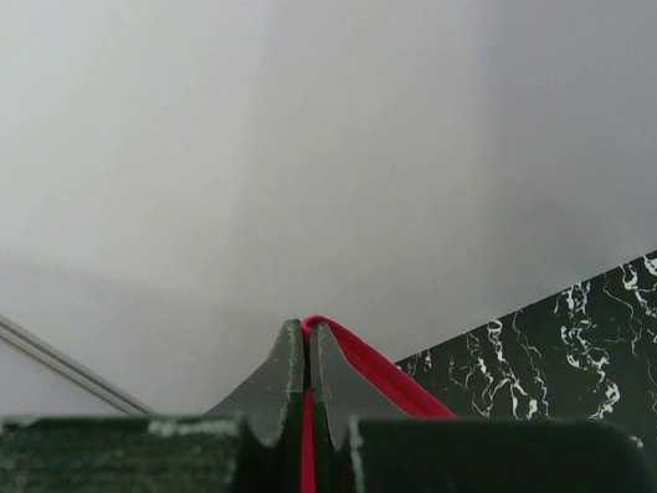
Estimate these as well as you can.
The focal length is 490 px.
- whats closer to the camera point (45, 395) or point (29, 138)
- point (29, 138)
- Using depth, how far is point (528, 257) from point (450, 325)?
- 189 millimetres
- Measure point (513, 143) to point (45, 395), straight line.
- 950 millimetres
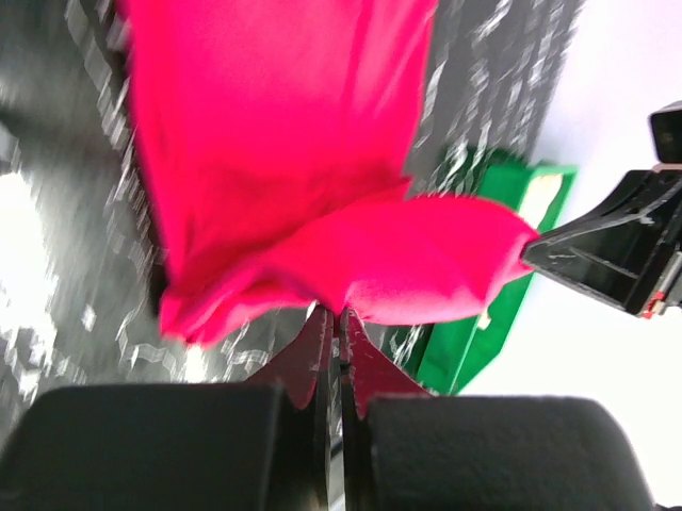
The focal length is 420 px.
- whats closer to the camera point (572, 314) or point (278, 125)
- point (278, 125)
- Using depth, how far is point (529, 216) from point (156, 153)?
- 562 millimetres
- Measure point (225, 286) to point (106, 30), straight line.
- 127 millimetres
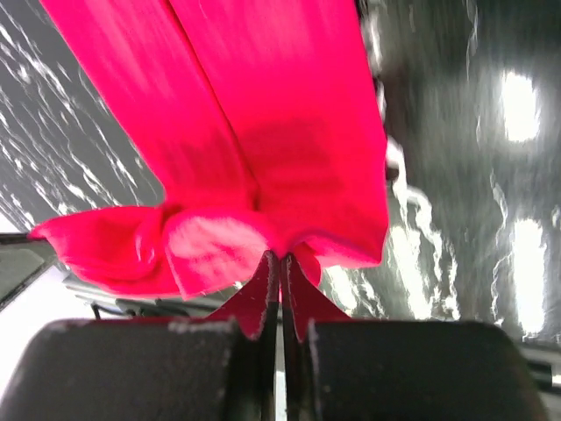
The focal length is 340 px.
- whats closer to the camera point (329, 83) or point (419, 270)
- point (329, 83)
- Using depth, how far is point (520, 94) from point (502, 213)?
- 71 millimetres
- Measure point (436, 202) to point (419, 270), straight line.
- 67 millimetres
